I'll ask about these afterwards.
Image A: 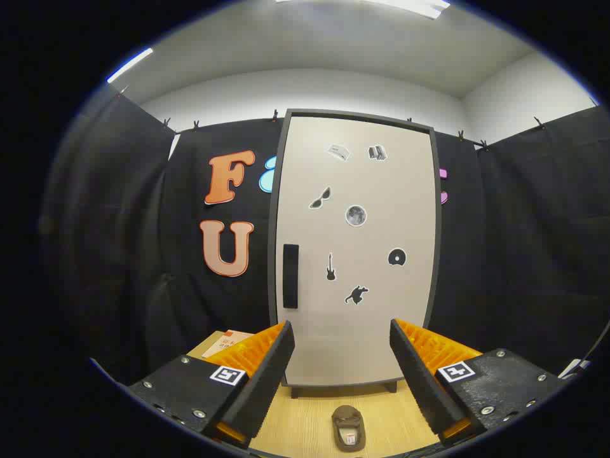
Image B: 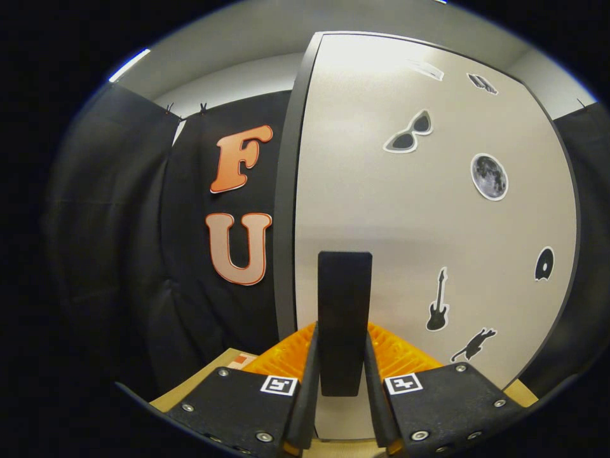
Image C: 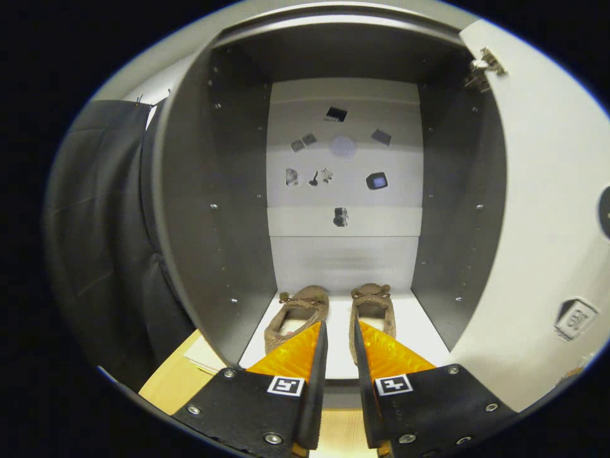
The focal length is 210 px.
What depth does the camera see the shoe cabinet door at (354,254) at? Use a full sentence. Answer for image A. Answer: The camera's distance to the shoe cabinet door at (354,254) comes out to 40.4 cm.
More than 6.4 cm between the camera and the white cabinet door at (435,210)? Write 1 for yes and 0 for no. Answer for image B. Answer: 1
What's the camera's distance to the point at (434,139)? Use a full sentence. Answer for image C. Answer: Judging by eye, the point at (434,139) is 31.3 cm from the camera.
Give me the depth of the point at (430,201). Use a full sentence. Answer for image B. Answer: The distance between the lens and the point at (430,201) is 12.9 cm.
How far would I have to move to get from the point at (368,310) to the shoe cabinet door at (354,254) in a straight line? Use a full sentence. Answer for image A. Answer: The distance separating the point at (368,310) and the shoe cabinet door at (354,254) is roughly 14.6 cm.
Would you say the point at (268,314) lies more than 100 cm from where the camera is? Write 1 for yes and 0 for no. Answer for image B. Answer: 0
